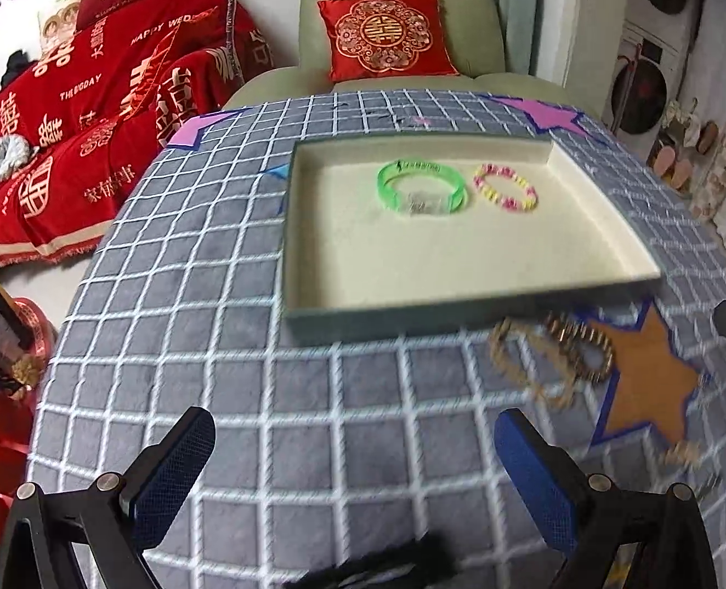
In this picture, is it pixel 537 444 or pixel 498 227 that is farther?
pixel 498 227

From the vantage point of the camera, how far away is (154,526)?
0.183 feet

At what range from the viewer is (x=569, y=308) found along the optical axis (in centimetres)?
20.1

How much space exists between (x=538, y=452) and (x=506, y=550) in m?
0.10

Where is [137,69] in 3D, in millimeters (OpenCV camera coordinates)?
(-978, -1019, 999)

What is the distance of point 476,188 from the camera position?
0.970 feet

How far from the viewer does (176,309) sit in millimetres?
221

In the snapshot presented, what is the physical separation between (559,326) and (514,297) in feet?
0.17

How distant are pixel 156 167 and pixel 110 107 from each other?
4.323 feet

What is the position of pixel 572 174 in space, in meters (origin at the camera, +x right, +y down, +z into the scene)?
(0.225, -0.132, 0.298)

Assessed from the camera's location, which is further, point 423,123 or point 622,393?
point 423,123

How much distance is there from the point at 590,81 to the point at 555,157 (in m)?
1.15

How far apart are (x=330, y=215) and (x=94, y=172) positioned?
43.10 inches

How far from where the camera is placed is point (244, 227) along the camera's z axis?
276mm

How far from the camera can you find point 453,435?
163mm

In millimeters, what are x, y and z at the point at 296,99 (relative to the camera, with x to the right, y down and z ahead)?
(-108, -328, 493)

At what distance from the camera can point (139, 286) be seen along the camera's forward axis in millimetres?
239

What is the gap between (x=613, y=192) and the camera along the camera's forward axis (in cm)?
31.0

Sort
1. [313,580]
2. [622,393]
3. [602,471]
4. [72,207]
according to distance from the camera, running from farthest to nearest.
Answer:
[72,207] > [622,393] > [602,471] > [313,580]

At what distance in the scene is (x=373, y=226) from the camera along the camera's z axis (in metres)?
0.26

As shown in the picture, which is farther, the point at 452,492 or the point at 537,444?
the point at 452,492

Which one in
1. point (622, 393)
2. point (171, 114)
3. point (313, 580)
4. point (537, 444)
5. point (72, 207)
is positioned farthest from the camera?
point (72, 207)

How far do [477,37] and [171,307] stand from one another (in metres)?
1.32
